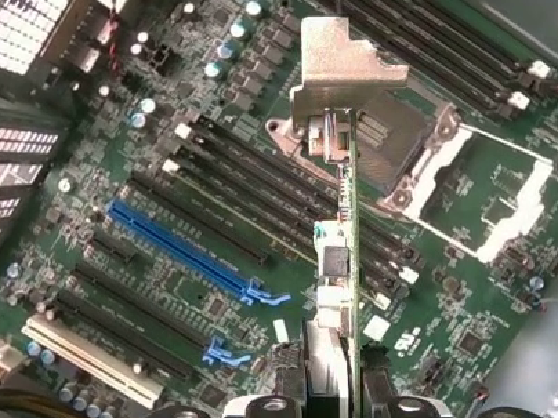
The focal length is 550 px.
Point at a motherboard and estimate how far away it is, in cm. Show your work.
Location: (156, 283)
Endpoints: (76, 81), (508, 346)
Span in the image = √((508 - 76)² + (346 - 81)²) = 507 px
True span ≈ 29.5 cm
Depth = focal length × true span / span in the image = 550 × 29.5 / 507 = 32.0 cm
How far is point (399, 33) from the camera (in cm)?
30.8
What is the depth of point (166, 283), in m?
0.317
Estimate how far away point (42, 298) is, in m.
0.315
